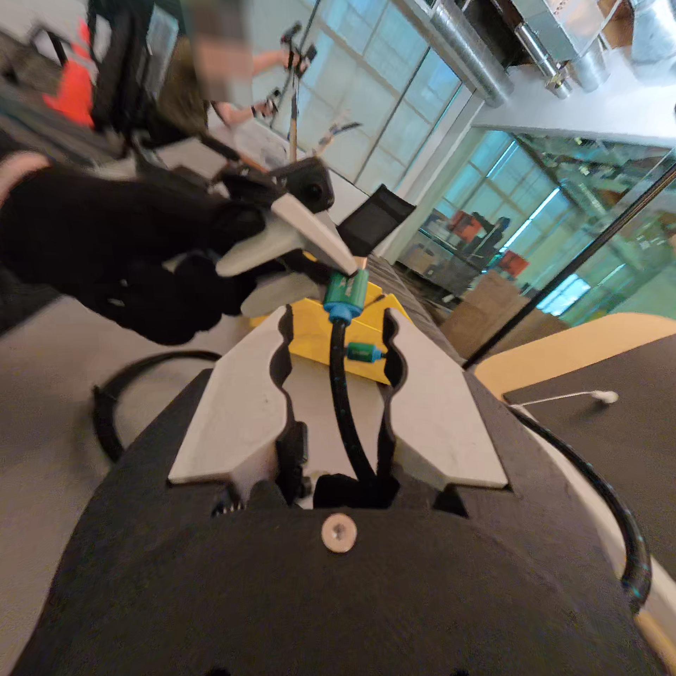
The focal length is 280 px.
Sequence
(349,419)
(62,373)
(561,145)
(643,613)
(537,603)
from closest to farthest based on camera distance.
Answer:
(537,603), (349,419), (643,613), (62,373), (561,145)

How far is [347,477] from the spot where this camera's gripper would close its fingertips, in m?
0.128

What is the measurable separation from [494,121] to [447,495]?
17.820ft

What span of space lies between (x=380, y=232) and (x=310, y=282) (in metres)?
1.504

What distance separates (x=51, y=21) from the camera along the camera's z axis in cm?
311.6

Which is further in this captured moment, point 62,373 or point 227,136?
point 227,136

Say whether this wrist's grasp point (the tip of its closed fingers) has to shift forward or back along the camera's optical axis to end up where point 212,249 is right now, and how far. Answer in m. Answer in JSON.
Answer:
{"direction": "forward", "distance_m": 0.022}

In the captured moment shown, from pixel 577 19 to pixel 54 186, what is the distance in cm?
410.6

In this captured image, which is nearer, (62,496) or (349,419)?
(349,419)

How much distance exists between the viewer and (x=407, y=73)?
4.158 m

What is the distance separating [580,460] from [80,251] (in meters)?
0.302

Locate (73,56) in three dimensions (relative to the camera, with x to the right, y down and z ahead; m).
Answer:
(-2.232, -2.369, 2.390)

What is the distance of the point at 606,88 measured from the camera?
9.080 ft

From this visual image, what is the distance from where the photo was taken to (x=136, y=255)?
0.570 feet

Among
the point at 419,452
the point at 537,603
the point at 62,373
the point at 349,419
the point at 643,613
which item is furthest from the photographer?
the point at 62,373

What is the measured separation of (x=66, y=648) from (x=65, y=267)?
7.77 inches

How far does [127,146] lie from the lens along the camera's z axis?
1.611 meters

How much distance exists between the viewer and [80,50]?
236.7 cm

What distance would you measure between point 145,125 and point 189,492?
7.519 ft

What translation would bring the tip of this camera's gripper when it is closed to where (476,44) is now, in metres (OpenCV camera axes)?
(1.698, -3.587, 3.332)

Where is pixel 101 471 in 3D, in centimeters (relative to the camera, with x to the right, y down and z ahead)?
(-17.5, 9.8, 20.9)

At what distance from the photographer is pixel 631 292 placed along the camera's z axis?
12.785 ft

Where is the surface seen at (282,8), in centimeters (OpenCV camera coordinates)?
(-68.6, -410.6, 353.2)

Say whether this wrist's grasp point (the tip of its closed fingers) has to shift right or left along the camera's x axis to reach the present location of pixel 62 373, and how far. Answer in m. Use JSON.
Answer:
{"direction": "left", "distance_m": 0.239}

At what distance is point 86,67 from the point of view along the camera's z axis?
98.63 inches

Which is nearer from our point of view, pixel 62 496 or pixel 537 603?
pixel 537 603

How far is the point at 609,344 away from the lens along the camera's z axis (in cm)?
30.2
